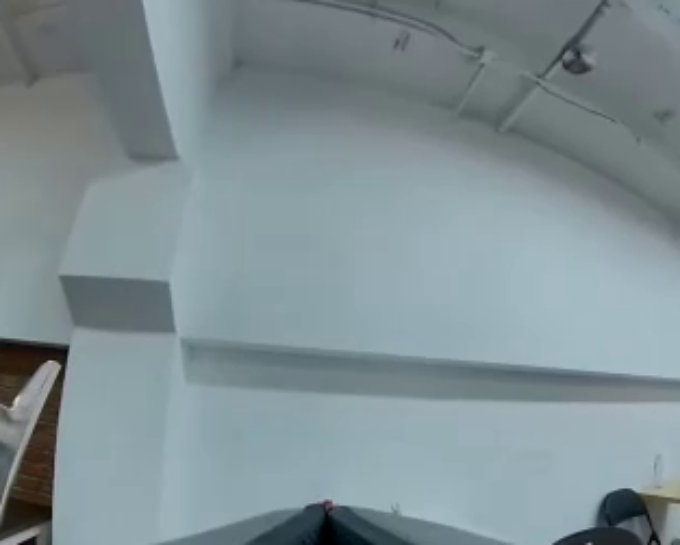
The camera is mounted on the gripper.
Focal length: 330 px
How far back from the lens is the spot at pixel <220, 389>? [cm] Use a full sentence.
The estimated depth of the spot at pixel <220, 389> from the camera is 121 cm.
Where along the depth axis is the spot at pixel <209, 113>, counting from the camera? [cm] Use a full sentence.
The spot at pixel <209, 113> has a depth from the camera of 159 cm.
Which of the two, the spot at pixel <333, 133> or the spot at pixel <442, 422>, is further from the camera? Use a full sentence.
Between the spot at pixel <333, 133> and the spot at pixel <442, 422>, the one lying at greater depth is the spot at pixel <333, 133>.
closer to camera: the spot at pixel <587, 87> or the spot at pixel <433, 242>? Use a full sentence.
Comparing how far the spot at pixel <587, 87> and the spot at pixel <433, 242> are from the camera, the nearer is the spot at pixel <433, 242>.
